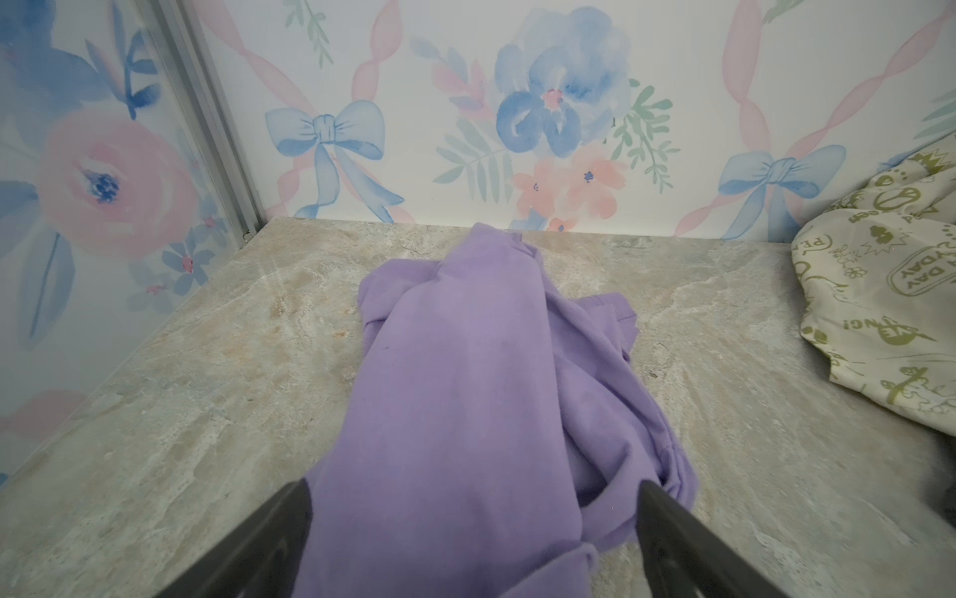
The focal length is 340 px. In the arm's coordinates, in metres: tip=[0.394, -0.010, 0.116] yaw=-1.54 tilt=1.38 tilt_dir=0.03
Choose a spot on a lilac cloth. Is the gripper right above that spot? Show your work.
Lilac cloth: pixel (506, 434)
Going straight down, the gripper lands at: (465, 570)
Error right in the picture ≈ 0.018 m
Error up in the picture ≈ 0.046 m
Picture right, in the arm's axes = (cos(yaw), sin(yaw)) = (cos(-1.54), sin(-1.54)) = (0.031, -1.000)
Picture up, in the arm's axes = (-sin(yaw), cos(yaw)) = (1.000, 0.031)
Move = error right × picture right + error up × picture up = 0.018 × (0.031, -1.000) + 0.046 × (1.000, 0.031) = (0.047, -0.017) m
Target = tip + move = (0.394, -0.010) + (0.047, -0.017) = (0.441, -0.027) m
Distance to move = √(0.047² + (-0.017)²) = 0.050 m
Lined up (within 0.02 m)? 0.050 ≥ 0.02, so no
